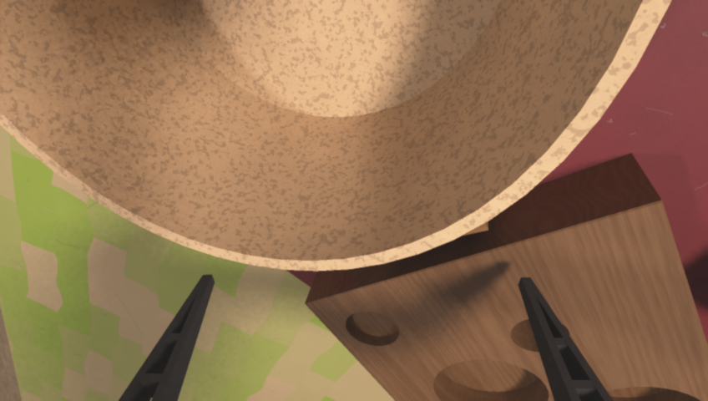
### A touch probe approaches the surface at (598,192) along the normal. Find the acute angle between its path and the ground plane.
0 degrees

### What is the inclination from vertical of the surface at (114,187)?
3 degrees

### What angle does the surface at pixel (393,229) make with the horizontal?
87 degrees

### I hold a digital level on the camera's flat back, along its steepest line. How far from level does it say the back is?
39 degrees

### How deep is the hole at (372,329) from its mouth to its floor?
0.005 m

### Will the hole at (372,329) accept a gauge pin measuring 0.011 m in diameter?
yes

